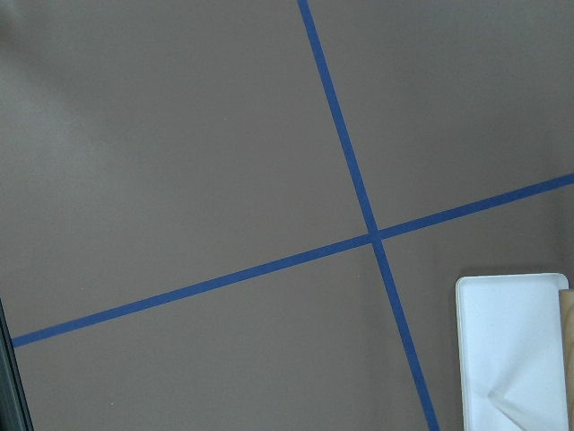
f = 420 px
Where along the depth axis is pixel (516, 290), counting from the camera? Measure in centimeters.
40.9 centimeters
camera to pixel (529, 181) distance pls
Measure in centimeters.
41.8 centimeters
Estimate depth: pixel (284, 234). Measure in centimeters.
43.0 centimeters
